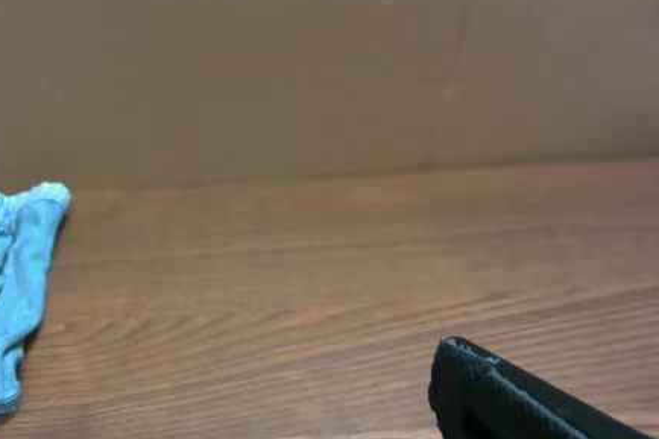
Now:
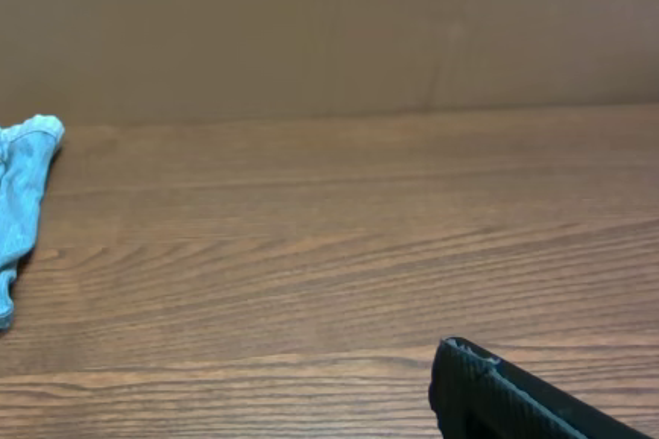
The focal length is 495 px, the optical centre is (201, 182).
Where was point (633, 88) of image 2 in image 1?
[631, 143]
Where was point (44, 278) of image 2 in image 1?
[51, 355]
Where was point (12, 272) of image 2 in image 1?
[19, 351]
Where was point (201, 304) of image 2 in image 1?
[208, 382]
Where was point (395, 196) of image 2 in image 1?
[400, 261]
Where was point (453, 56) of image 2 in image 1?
[450, 117]
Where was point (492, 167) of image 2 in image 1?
[496, 229]
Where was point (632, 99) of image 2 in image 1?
[630, 153]
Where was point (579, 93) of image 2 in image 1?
[577, 149]
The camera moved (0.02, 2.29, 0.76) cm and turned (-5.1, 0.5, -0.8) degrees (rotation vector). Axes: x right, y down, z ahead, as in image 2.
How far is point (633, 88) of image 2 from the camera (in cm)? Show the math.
Match in image 1: (631, 143)
Lens distortion: too large to triangulate
Depth by eye ~ 66.0 cm
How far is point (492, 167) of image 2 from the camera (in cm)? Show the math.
Match in image 1: (496, 229)
Lens distortion: small
Without the rotation = (496, 229) rotated by (5.1, -0.5, 0.8) degrees = (488, 189)
Disparity in y = 189 - 167 = 22 px
Pixels from centre = 189 - 182 = 7 px
Depth = (focal length * move down - pixels from centre * move ahead) / disparity = (495 * 2.29 - 7 * 0.76) / 22 = (1133.55 - 5.32) / 22 = 1128.23 / 22 = 51.3 cm
